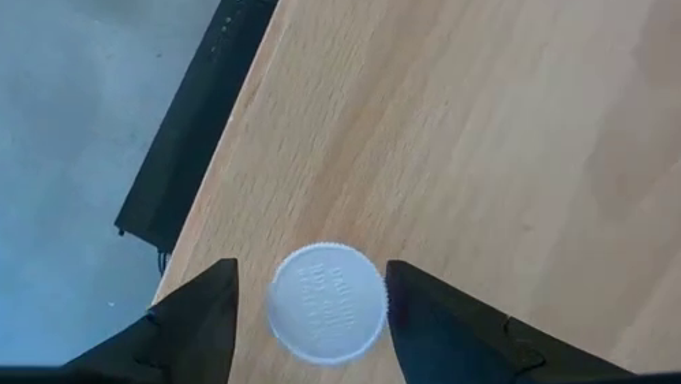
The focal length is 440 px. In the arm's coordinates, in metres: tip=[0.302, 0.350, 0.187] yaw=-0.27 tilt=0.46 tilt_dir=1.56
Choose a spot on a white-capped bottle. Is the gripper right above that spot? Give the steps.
White-capped bottle: pixel (328, 304)
Going straight down, the gripper lands at: (320, 281)
Offset right in the image: about 0.002 m
Offset up in the image: about -0.003 m
Image right, in the arm's axes = (cos(yaw), sin(yaw)) = (cos(-0.27), sin(-0.27)) = (0.964, -0.267)
Image up, in the arm's axes = (-sin(yaw), cos(yaw)) = (0.267, 0.964)
Move = offset right * image right + offset up * image up = 0.002 * (0.964, -0.267) + (-0.003) * (0.267, 0.964) = (0.001, -0.003) m
New position = tip + move = (0.302, 0.350) + (0.001, -0.003) = (0.303, 0.347) m
Length of the move = sqrt(0.001^2 + (-0.003)^2) = 0.003 m
Lined up (within 0.02 m)? 0.003 < 0.02, so yes
